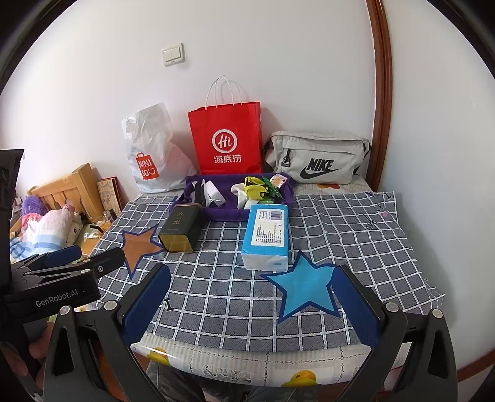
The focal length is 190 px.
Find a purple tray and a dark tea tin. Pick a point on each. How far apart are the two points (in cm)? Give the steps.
Purple tray: at (223, 213), depth: about 49.9 cm
Dark tea tin: at (182, 227), depth: about 41.1 cm
Offset across the image: about 8.6 cm
Depth offset = 49.9 - 41.1 = 8.8 cm
Distance = sqrt(offset across the image^2 + depth offset^2) = sqrt(8.6^2 + 8.8^2) = 12.3 cm
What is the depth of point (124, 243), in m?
0.462
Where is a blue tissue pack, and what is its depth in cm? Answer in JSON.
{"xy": [268, 235], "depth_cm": 38.3}
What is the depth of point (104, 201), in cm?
87.0
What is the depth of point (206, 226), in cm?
50.6
